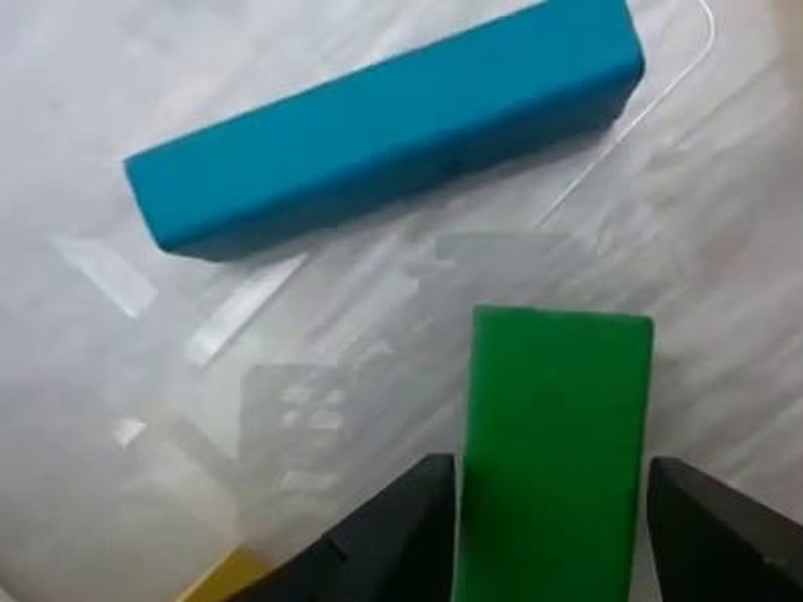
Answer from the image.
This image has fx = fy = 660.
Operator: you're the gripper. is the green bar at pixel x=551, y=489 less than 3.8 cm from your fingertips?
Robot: Yes.
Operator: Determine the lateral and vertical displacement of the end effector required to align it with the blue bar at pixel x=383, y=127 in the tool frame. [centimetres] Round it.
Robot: 3 cm left, 5 cm up.
